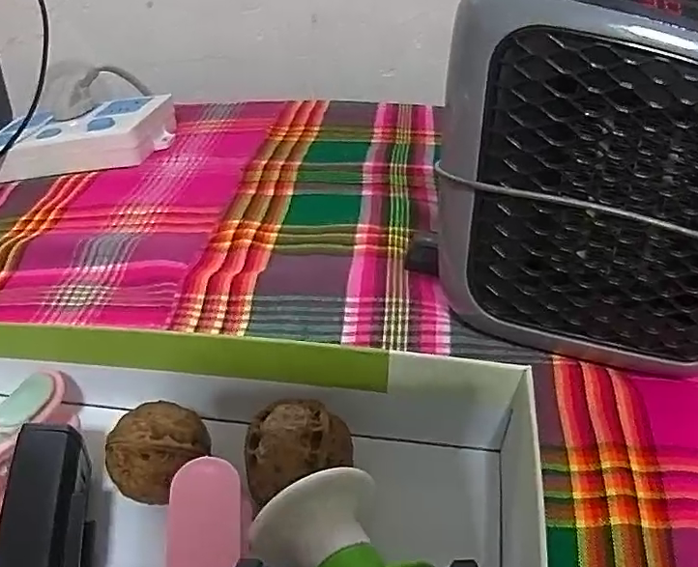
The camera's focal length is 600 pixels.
Which is farther from the spot the photo was taken from, the pink case @ [206, 544] or the grey heater @ [625, 187]?
The grey heater.
Check which of the spot at pixel [191, 363] and the spot at pixel [15, 53] is farther from the camera.
The spot at pixel [15, 53].
What is the depth value of the spot at pixel [506, 402]?
15.8 centimetres.
